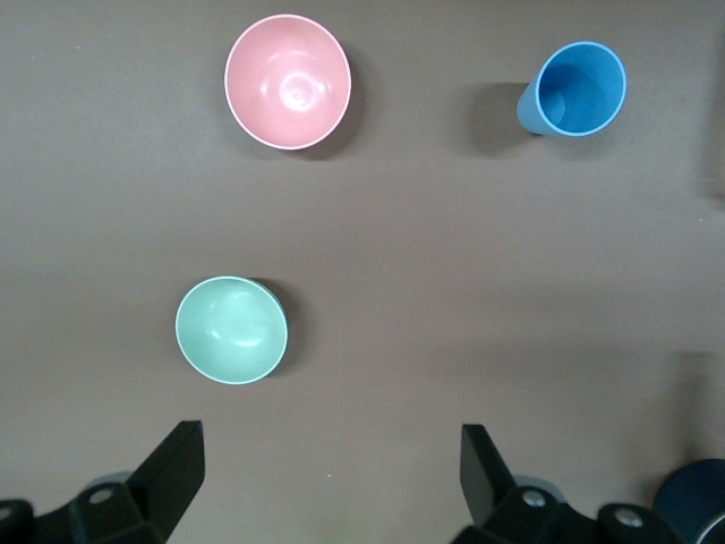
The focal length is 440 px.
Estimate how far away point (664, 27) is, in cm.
48.7
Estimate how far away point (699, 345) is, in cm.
55.3
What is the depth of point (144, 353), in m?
0.592
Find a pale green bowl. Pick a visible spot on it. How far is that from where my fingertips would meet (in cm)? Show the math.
Where the fingertips would meet: pixel (336, 433), depth ~ 16.4 cm
Pale green bowl: pixel (231, 330), depth ~ 57.8 cm
Ahead = object depth - fingertip depth = 57.8 - 16.4 = 41.4 cm
Right of the fingertips ~ -16.6 cm
Down from the fingertips ~ 1.5 cm
Distance = sqrt(ahead**2 + right**2 + down**2) = sqrt(41.4**2 + (-16.6)**2 + 1.5**2) = 44.6 cm
